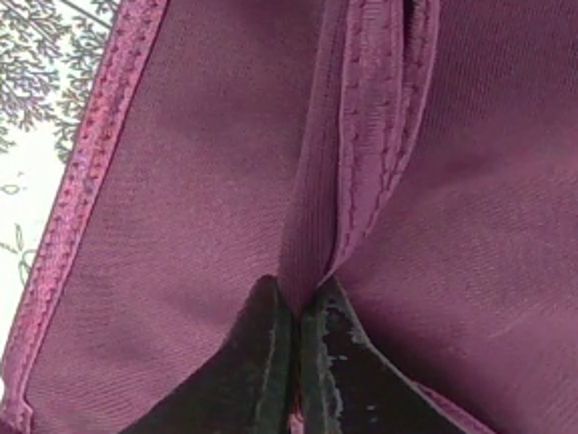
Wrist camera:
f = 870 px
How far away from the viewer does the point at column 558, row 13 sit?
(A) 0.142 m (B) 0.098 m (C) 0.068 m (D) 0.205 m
A
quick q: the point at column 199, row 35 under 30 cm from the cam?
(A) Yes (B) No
A
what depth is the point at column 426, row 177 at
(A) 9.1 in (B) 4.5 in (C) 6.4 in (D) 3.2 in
C
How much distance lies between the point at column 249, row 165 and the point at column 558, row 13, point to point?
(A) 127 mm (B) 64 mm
B
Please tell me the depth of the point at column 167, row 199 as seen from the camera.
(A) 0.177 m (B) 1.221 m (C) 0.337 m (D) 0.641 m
A
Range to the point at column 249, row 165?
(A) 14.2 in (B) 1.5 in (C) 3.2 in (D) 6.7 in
D
